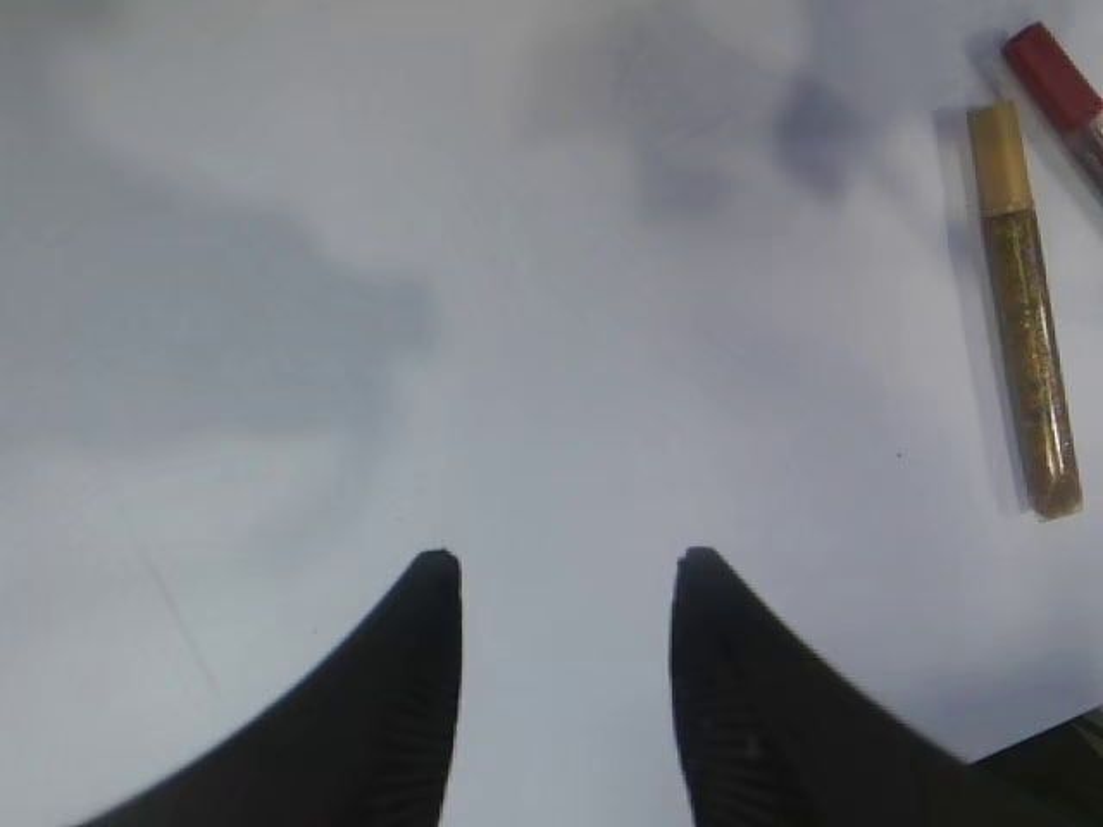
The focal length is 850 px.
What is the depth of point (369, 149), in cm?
23.7
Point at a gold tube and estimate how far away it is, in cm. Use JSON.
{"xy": [1021, 310], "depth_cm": 25.8}
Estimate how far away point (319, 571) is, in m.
0.247
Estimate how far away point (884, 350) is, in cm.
26.3
